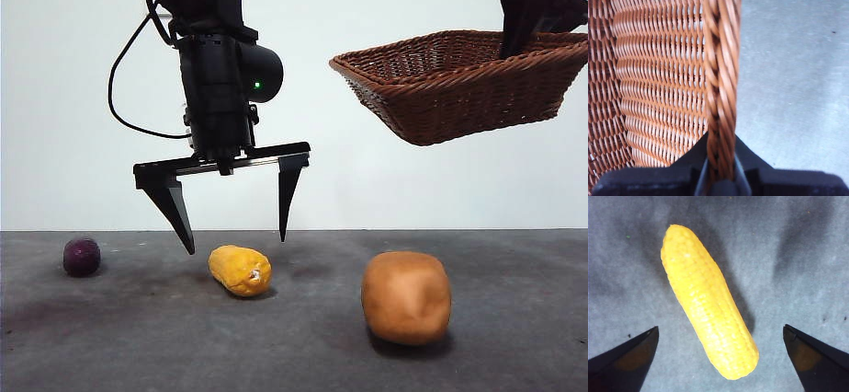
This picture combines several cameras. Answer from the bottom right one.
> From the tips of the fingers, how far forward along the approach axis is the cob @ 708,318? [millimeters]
Roughly 5 millimeters.
